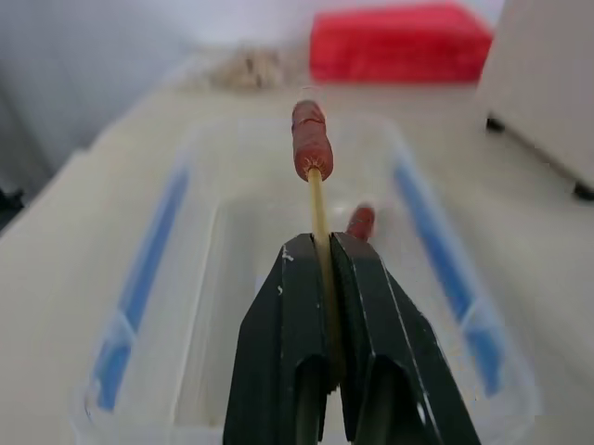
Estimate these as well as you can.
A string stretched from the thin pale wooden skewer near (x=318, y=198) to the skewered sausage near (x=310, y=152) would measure 25 mm.
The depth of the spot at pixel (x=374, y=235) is 259 mm.
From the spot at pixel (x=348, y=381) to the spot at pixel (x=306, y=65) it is 570 mm.
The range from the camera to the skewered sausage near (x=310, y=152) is 124 mm.
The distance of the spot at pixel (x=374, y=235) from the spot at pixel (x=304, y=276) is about 196 mm.
